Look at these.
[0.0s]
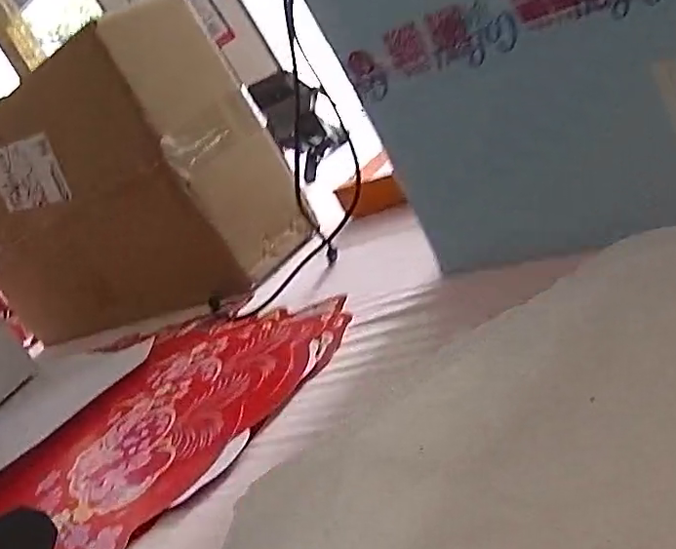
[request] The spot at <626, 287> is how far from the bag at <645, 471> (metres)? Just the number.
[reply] 0.142
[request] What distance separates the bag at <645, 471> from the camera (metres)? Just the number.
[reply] 0.237
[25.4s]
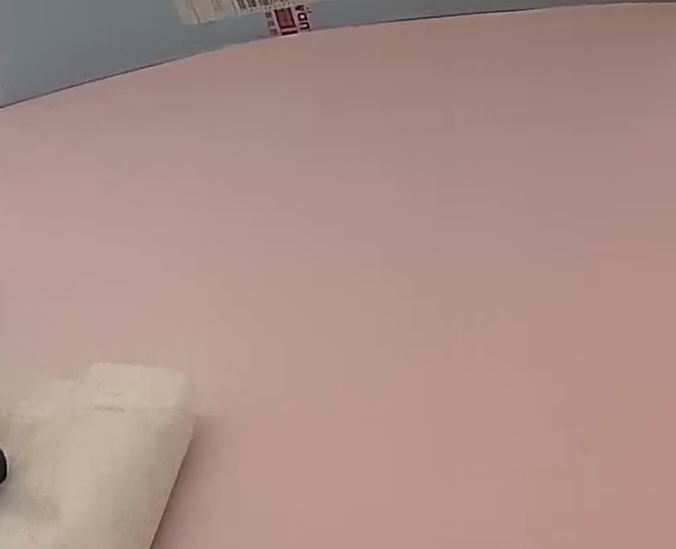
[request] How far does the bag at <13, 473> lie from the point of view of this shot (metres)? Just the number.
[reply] 0.187
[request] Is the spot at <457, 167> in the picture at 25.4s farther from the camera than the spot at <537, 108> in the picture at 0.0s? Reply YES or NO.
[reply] NO
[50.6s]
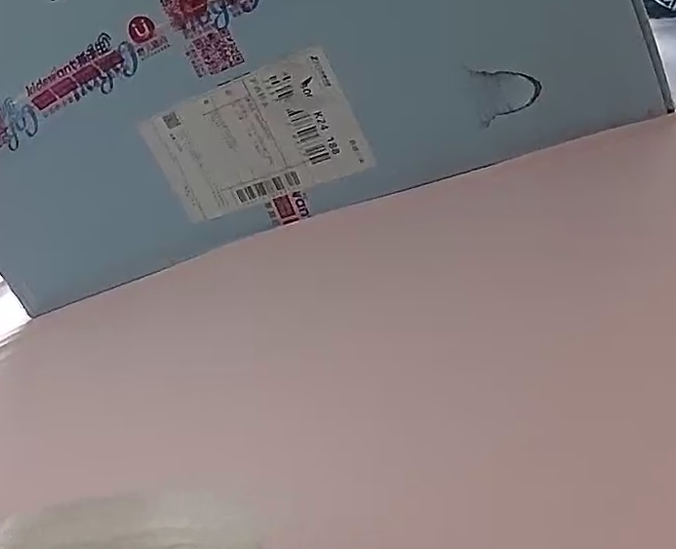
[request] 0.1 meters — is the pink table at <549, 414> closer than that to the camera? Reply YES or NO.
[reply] NO
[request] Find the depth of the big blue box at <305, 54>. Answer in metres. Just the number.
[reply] 0.390
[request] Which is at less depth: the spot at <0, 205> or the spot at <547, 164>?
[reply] spot at <547, 164>
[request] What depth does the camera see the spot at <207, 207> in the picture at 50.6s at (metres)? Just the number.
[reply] 0.454
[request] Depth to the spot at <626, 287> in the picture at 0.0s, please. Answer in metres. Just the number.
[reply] 0.358
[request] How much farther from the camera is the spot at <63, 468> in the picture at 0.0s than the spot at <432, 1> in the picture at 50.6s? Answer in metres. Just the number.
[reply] 0.114
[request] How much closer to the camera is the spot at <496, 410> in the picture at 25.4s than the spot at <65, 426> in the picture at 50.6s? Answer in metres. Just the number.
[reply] 0.142
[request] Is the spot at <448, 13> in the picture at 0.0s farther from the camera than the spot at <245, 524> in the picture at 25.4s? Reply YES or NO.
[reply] YES
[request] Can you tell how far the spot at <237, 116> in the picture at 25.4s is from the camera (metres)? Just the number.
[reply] 0.362
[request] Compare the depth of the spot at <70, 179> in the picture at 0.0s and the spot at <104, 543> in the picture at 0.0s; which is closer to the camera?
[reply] spot at <104, 543> in the picture at 0.0s
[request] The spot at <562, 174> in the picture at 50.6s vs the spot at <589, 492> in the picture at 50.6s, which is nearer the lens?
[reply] spot at <589, 492> in the picture at 50.6s
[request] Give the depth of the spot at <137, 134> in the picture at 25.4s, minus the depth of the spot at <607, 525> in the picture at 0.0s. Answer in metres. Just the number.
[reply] 0.158
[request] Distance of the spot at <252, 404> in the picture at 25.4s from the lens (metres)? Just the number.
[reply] 0.212
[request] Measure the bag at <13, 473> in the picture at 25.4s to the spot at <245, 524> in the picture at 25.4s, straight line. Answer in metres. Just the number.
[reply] 0.070
